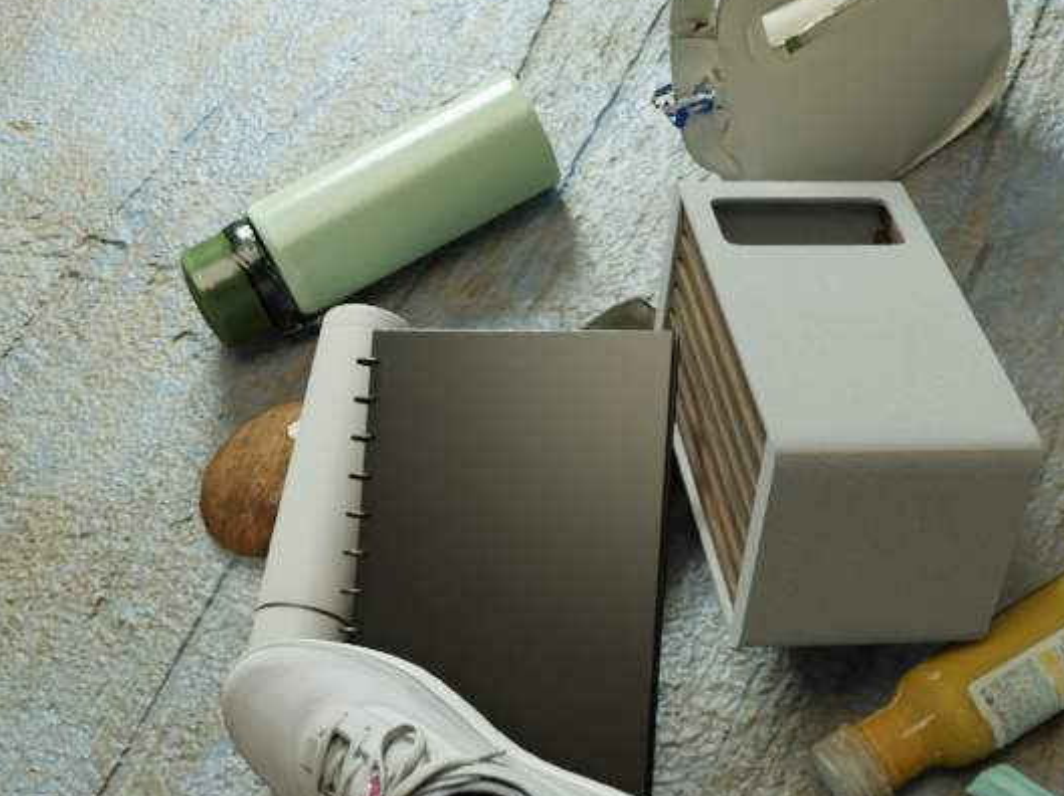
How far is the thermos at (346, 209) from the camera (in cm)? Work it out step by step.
Edge pixels: (197, 308), (539, 121)
Physical span across the view ≈ 23.5 cm
Span in pixels = √((539 - 197)² + (308 - 121)²) = 390 px
Focal length ≈ 1850 px
Distance = focal length × physical span / span in pixels = 1850 × 23.5 / 390 = 111.5 cm
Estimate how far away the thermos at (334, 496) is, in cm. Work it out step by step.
Edge pixels: (360, 303), (299, 638)
Physical span across the view ≈ 18.5 cm
Span in pixels = √((360 - 299)² + (638 - 303)²) = 341 px
Distance = focal length × physical span / span in pixels = 1850 × 18.5 / 341 = 100.4 cm
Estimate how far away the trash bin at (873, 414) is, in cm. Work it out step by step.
Edge pixels: (844, 183), (844, 646)
Physical span across the view ≈ 22.1 cm
Span in pixels = 646 - 183 = 463 px
Distance = focal length × physical span / span in pixels = 1850 × 22.1 / 463 = 88.3 cm
